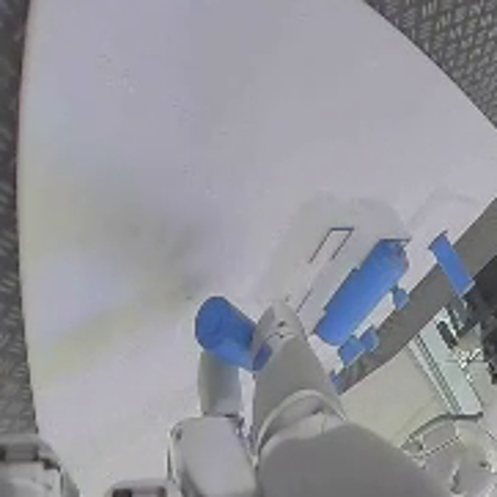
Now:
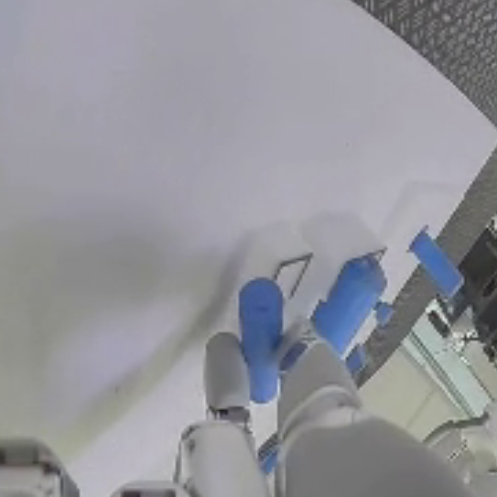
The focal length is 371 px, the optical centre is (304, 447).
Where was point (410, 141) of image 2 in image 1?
[440, 154]
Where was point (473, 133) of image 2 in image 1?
[495, 157]
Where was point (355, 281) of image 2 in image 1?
[384, 258]
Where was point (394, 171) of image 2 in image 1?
[424, 176]
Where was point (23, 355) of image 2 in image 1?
[135, 243]
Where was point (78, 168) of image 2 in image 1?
[214, 118]
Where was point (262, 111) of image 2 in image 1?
[336, 110]
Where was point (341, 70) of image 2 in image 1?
[396, 90]
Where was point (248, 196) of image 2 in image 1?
[314, 170]
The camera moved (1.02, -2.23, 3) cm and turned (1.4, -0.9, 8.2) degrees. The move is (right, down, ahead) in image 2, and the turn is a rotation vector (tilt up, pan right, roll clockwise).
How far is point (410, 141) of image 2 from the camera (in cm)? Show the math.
Match in image 1: (440, 154)
Lens distortion: too large to triangulate
Estimated depth ≈ 14.4 cm
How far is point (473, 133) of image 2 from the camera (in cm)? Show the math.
Match in image 1: (495, 157)
Lens distortion: too large to triangulate
Estimated depth ≈ 19.5 cm
